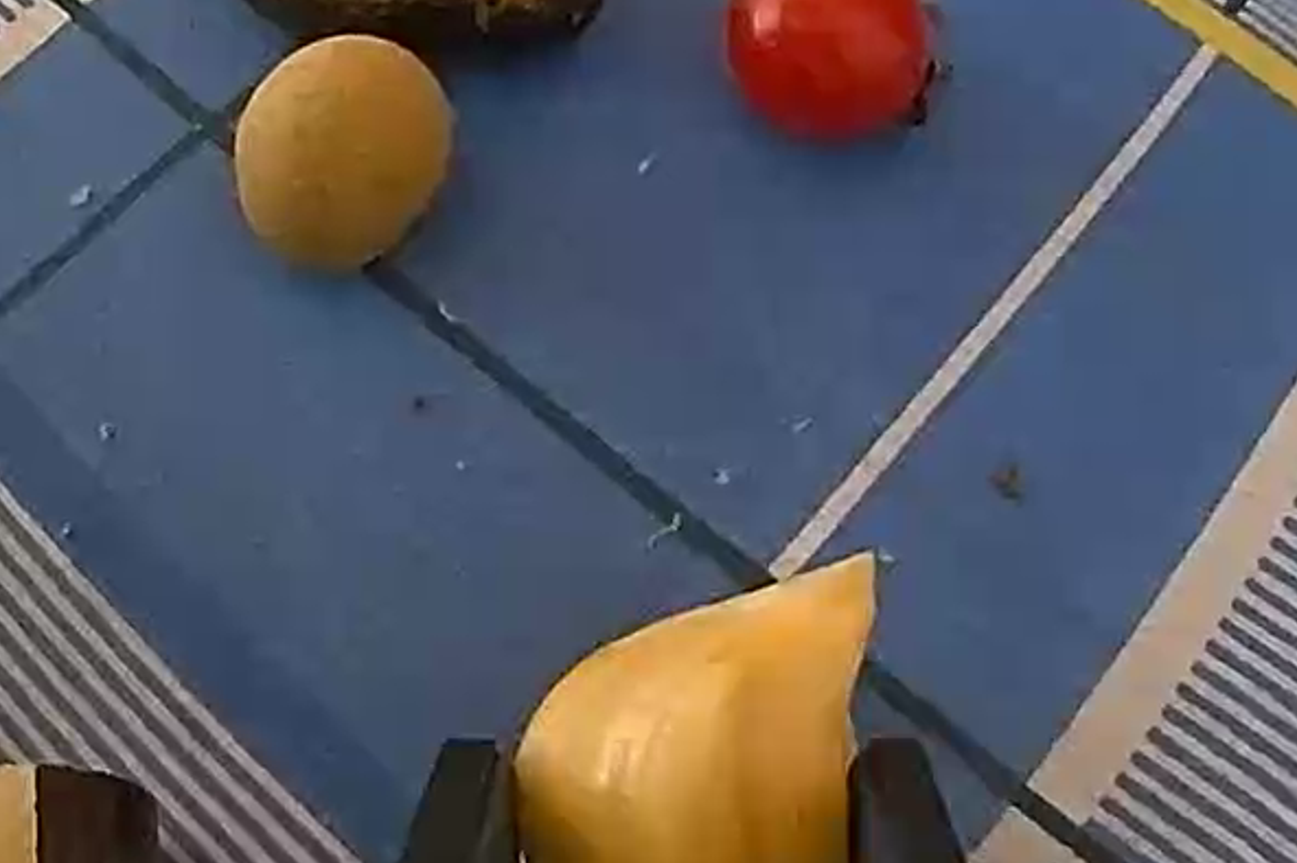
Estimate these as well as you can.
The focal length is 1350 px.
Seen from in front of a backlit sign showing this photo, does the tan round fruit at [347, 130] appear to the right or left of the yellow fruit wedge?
Left
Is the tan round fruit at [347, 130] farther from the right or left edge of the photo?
Right
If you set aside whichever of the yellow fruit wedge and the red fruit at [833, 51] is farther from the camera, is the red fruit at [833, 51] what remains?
No
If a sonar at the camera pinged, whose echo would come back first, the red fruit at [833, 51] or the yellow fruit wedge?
The yellow fruit wedge
